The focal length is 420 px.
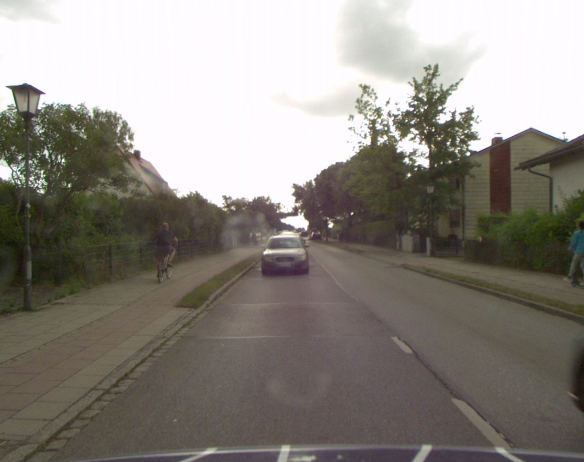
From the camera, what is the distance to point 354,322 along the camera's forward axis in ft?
24.9

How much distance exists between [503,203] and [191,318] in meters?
28.4

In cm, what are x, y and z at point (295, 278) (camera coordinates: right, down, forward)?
(14, 170, 1491)

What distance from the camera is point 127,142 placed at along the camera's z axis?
54.7 m

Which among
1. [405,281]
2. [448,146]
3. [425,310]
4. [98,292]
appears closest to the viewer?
[425,310]

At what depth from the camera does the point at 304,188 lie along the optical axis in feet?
235

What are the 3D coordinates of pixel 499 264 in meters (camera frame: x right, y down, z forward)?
(7.92, 1.30, 16.00)

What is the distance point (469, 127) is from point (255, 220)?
21506mm

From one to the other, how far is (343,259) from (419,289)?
40.9 feet

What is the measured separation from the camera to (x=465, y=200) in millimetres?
30703

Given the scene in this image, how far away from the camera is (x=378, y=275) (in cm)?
1529

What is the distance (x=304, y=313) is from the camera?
27.9 ft

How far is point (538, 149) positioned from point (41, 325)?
32.9 metres

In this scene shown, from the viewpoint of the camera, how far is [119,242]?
1528 centimetres

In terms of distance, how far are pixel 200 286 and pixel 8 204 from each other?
237 inches

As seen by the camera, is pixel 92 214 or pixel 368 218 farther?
pixel 368 218

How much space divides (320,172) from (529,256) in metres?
59.7

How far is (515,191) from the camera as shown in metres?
30.4

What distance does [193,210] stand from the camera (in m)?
22.6

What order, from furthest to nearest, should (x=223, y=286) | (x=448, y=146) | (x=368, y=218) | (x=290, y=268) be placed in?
(x=368, y=218) → (x=448, y=146) → (x=290, y=268) → (x=223, y=286)

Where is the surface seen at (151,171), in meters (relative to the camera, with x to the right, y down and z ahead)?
(-13.96, -5.81, 41.20)

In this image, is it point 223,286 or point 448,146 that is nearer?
point 223,286

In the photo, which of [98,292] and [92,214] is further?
[92,214]
